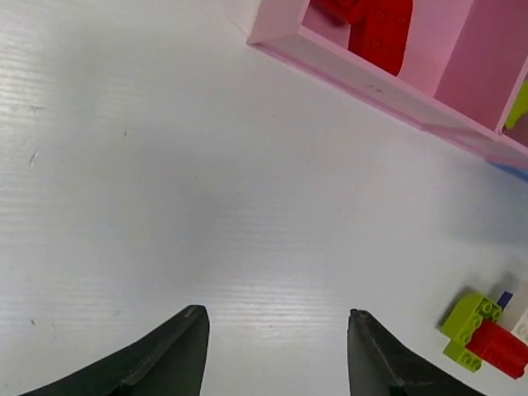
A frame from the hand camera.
Left or right of the gripper: the yellow-green lego @ x=467, y=359?
A. right B. left

A.

Left or right of the gripper: the narrower pink bin @ x=489, y=32?
A. left B. right

B.

Distance of the yellow-green lego @ x=467, y=359 from the lens?
A. 43.1 cm B. 20.0 cm

A.

